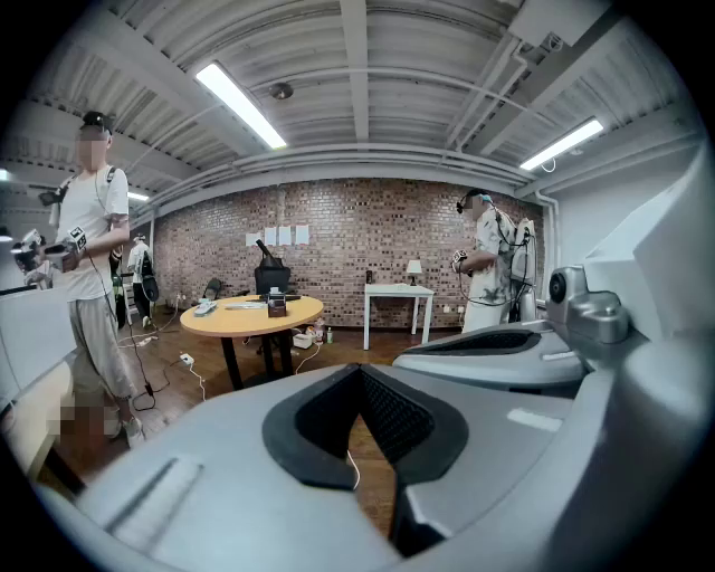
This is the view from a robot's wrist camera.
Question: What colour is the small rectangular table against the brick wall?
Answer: The small rectangular table is white.

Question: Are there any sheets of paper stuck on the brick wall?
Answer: Yes, there are.

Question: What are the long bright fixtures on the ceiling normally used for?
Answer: They are used to light up the room.

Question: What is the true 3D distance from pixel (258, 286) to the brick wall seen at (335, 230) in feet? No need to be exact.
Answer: In the real scene, pixel (258, 286) and the brick wall seen at (335, 230) are separated by 5 ft, point to point.

